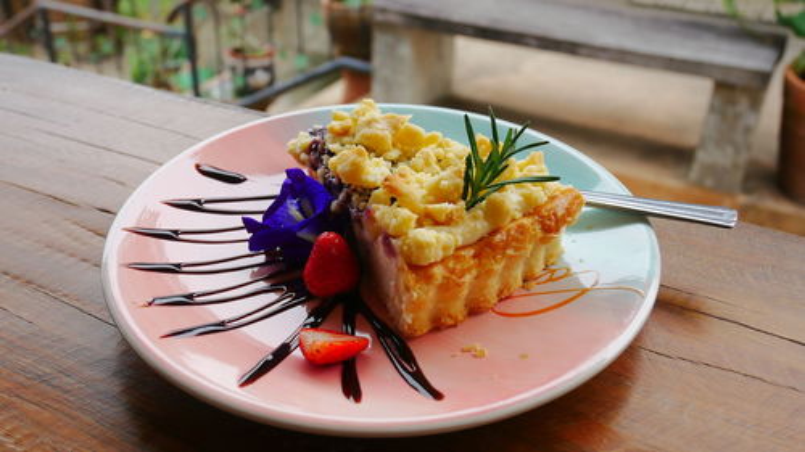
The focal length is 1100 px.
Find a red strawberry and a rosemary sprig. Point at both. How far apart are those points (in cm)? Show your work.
Red strawberry: pixel (329, 345), depth ≈ 41.0 cm
Rosemary sprig: pixel (493, 164), depth ≈ 44.3 cm
Gap in the image plane ≈ 9.4 cm
Depth gap = 44.3 − 41.0 = 3.3 cm
Distance = √(gap in the image plane² + depth gap²) = √(9.4² + 3.3²) = 10.0 cm
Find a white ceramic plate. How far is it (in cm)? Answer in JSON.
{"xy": [388, 399], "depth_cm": 39.6}
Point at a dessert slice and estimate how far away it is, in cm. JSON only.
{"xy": [437, 213], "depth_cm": 43.5}
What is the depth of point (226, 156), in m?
0.543
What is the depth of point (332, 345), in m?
0.410
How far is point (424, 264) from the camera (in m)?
0.427
